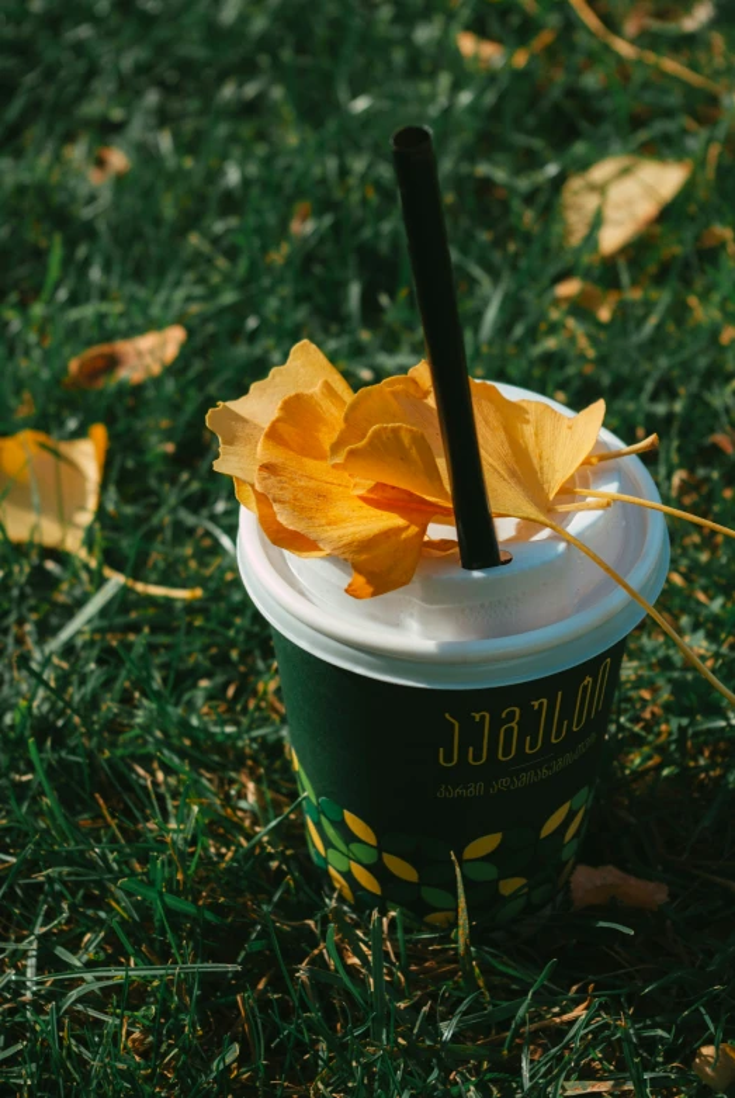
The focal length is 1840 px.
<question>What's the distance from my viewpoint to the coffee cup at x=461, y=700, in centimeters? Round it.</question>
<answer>Roughly 39 cm from the viewpoint.</answer>
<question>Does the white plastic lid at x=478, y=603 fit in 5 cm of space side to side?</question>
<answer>no</answer>
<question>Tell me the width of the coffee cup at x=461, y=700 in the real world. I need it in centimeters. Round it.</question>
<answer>Best guess: 9 cm.</answer>
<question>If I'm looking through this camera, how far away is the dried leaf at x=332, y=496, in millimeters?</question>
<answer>Looks like 392 mm.</answer>
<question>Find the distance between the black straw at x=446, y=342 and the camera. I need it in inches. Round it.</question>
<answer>About 14 in.</answer>
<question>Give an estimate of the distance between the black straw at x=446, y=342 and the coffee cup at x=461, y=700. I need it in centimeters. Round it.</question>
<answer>It comes to 8 cm.</answer>
